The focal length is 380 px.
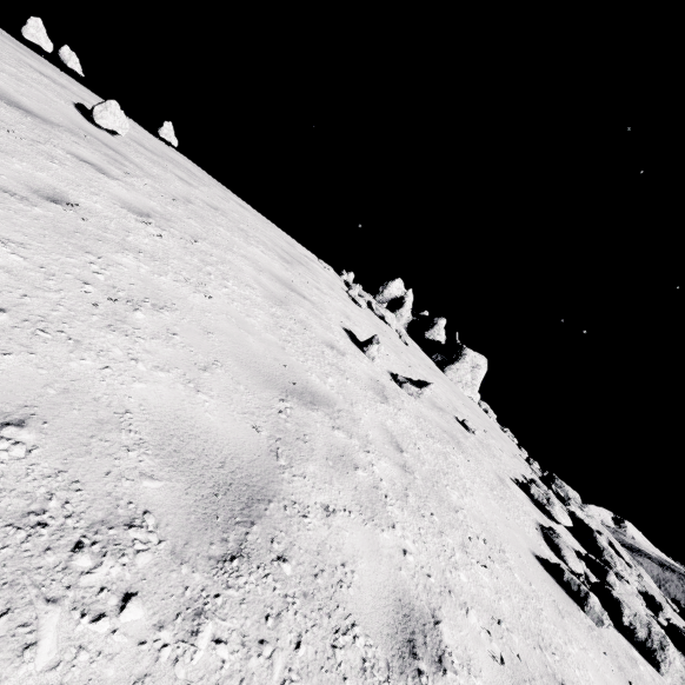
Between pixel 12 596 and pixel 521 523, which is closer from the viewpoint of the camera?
pixel 12 596

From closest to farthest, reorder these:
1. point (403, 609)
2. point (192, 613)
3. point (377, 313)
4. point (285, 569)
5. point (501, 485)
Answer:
point (192, 613), point (285, 569), point (403, 609), point (501, 485), point (377, 313)

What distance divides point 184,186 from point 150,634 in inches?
353

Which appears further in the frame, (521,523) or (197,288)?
(521,523)

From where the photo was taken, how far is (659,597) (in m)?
7.68

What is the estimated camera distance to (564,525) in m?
8.24

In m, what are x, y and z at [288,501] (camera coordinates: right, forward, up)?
(-0.30, 2.16, -0.91)

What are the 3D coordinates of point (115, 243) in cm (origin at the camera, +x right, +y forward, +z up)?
(-206, 342, 91)

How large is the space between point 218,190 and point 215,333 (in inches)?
402

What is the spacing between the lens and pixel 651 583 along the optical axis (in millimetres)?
10695

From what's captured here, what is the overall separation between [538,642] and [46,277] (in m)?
4.35

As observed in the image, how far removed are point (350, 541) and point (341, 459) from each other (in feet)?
2.78

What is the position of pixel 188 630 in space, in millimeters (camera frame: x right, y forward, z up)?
(-499, 1245, -936)

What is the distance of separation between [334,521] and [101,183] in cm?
481

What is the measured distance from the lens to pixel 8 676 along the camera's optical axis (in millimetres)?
891

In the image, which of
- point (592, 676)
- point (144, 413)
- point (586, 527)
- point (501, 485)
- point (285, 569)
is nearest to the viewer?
point (285, 569)

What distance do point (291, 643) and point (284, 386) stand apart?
2.13m

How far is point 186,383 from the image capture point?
239 centimetres

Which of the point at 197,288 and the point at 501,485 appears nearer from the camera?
the point at 197,288

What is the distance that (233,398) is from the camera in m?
2.65

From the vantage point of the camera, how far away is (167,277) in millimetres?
3582

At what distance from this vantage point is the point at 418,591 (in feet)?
7.74

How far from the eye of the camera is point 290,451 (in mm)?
2620
